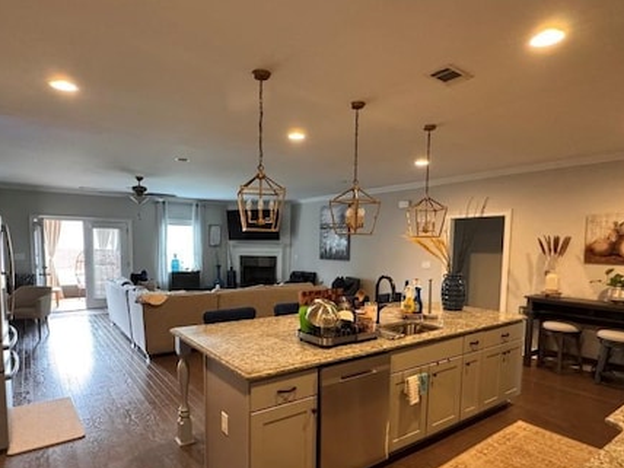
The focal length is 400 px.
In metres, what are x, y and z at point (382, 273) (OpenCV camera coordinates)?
(1.34, 0.79, 7.58)

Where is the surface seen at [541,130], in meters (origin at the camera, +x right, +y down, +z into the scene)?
(2.11, -0.93, 3.87)

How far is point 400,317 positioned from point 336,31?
2286 millimetres

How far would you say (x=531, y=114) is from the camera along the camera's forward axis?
3.42 m

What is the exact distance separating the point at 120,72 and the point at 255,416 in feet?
7.38

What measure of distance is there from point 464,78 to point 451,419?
250cm

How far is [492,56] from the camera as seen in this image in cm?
241

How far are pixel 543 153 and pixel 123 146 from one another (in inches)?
190

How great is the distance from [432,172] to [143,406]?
4887mm

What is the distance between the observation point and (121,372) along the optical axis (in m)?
4.41

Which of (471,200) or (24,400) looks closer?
(24,400)

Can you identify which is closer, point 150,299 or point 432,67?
point 432,67

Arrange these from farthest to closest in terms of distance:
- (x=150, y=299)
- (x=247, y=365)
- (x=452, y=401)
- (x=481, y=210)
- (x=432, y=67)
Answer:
1. (x=481, y=210)
2. (x=150, y=299)
3. (x=452, y=401)
4. (x=432, y=67)
5. (x=247, y=365)

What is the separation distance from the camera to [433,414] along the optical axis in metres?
2.91

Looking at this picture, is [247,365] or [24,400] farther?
[24,400]

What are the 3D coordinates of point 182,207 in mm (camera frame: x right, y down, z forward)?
(-3195, -590, 9816)

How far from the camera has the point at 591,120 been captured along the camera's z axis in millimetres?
3561

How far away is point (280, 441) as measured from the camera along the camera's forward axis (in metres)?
2.06

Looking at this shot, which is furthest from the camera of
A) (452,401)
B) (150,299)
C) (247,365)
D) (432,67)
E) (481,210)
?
(481,210)

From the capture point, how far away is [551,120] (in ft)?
11.7

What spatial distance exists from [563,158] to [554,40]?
3314 millimetres

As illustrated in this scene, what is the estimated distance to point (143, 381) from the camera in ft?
13.6

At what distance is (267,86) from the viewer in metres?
2.85
